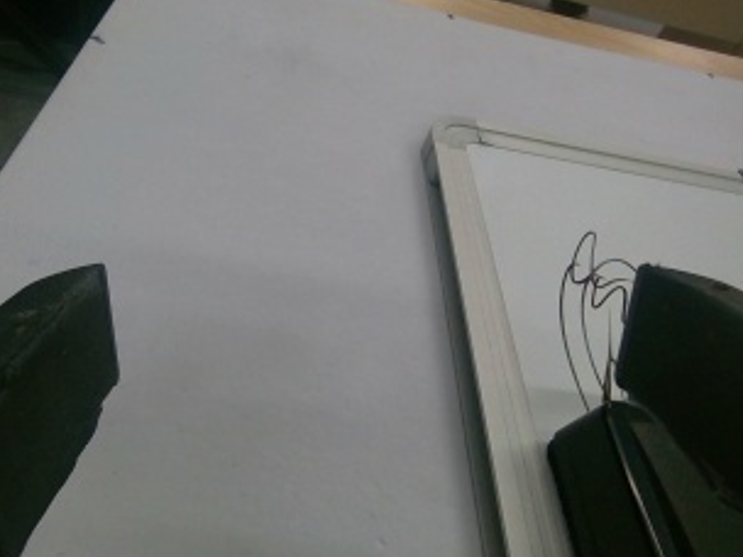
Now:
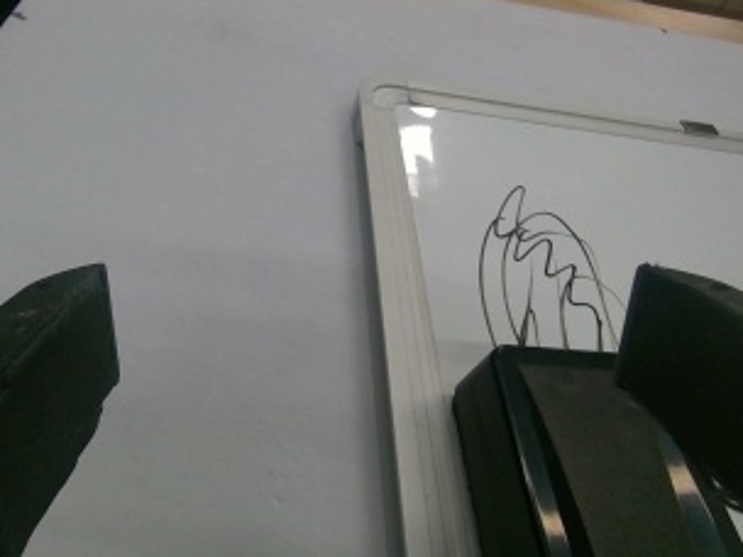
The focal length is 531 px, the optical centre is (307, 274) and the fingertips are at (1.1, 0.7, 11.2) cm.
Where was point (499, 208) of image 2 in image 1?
[573, 254]
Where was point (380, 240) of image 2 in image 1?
[465, 283]
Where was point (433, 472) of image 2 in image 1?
[536, 521]
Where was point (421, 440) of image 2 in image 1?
[522, 488]
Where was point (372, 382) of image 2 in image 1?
[462, 423]
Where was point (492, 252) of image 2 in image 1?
[570, 299]
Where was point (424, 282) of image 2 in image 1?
[509, 326]
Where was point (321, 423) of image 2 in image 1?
[417, 465]
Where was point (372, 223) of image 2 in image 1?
[456, 265]
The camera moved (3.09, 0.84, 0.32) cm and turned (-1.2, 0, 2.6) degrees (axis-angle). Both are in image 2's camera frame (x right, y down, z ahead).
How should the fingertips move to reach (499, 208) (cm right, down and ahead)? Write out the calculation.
In image 1: (573, 254)
Lens distortion: small
Without the rotation = (573, 254) rotated by (1.2, 0, -2.6) degrees = (572, 231)
Shift in x = 572 - 499 = 73 px
Pixels from centre = 572 - 307 = 265 px
Depth = (focal length * move right - pixels from centre * move ahead) / shift = (531 * 3.09 - 265 * 0.32) / 73 = (1640.79 - 84.8) / 73 = 1555.99 / 73 = 21.3 cm
Right of the camera = (x - centre x) * depth / focal length = (499 - 307) * 21.3 / 531 = 7.7 cm
Down from the camera = (y - centre y) * depth / focal length = (208 - 274) * 21.3 / 531 = -2.6 cm
Offset = (right, down, depth) - fingertips = (7.7, -2.6, 21.3) - (1.1, 0.7, 11.2) = (6.6, -3.3, 10.1) cm
If I closed now, would that point be between the fingertips? no
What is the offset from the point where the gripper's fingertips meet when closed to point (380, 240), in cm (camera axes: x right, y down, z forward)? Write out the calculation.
In image 1: (465, 283)
Lens distortion: small
Without the rotation = (465, 283) rotated by (1.2, 0, -2.6) degrees = (465, 265)
Shift in x = 465 - 380 = 85 px
Pixels from centre = 465 - 307 = 158 px
Depth = (focal length * move right - pixels from centre * move ahead) / shift = (531 * 3.09 - 158 * 0.32) / 85 = (1640.79 - 50.56) / 85 = 1590.23 / 85 = 18.7 cm
Right of the camera = (x - centre x) * depth / focal length = (380 - 307) * 18.7 / 531 = 2.6 cm
Down from the camera = (y - centre y) * depth / focal length = (240 - 274) * 18.7 / 531 = -1.2 cm
Offset = (right, down, depth) - fingertips = (2.6, -1.2, 18.7) - (1.1, 0.7, 11.2) = (1.5, -1.9, 7.5) cm
If I closed now, would that point be between the fingertips? no
